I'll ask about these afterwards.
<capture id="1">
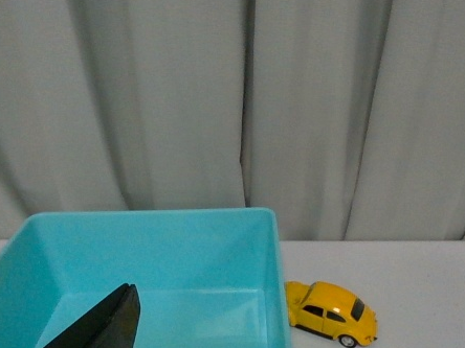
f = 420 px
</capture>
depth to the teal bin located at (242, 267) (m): 0.436
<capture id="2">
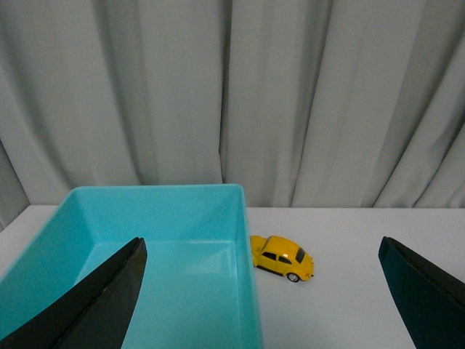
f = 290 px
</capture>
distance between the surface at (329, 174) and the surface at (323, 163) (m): 0.029
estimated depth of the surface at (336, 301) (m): 0.373
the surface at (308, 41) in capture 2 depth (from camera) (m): 0.389
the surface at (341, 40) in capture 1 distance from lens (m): 0.396
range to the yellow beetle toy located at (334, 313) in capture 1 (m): 0.374
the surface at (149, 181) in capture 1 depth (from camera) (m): 0.493
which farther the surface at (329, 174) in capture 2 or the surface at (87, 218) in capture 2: surface at (329, 174) in capture 2
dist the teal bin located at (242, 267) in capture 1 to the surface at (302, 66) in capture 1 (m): 0.213
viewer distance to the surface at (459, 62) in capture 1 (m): 0.391
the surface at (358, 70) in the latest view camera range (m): 0.386
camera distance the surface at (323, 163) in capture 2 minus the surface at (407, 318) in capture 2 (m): 0.390
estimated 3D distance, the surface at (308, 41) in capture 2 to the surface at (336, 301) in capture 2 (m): 0.345
